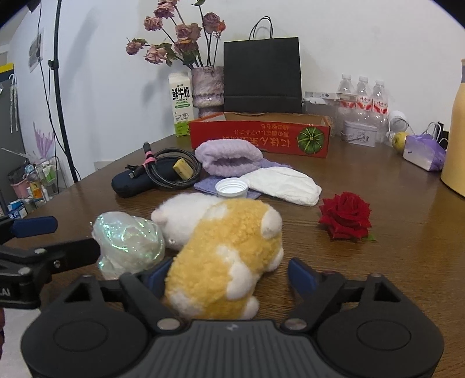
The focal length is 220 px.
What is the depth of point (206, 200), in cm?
18.0
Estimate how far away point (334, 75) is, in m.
0.581
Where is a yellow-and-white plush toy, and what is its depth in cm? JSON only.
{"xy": [224, 259], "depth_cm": 11.8}
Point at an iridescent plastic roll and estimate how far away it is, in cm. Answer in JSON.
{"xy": [128, 241], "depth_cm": 14.3}
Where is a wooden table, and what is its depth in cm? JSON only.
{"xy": [392, 262], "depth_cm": 16.2}
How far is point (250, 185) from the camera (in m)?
0.286
